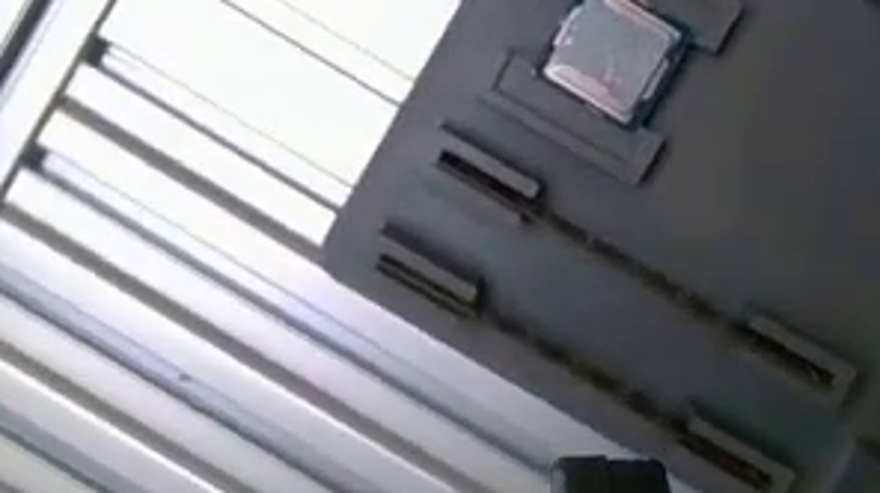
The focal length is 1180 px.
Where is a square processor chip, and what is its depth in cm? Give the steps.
Pixel: (613, 51)
Endpoints: (583, 102), (642, 6)
Size in pixels = √((642 − 583)² + (102 − 6)²) = 113 px
Physical size ≈ 3.4 cm
Depth = focal length × physical size / size in pixels = 1180 × 3.4 / 113 = 35.5 cm
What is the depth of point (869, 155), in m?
0.367
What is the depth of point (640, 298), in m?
0.368
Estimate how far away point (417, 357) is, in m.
0.378
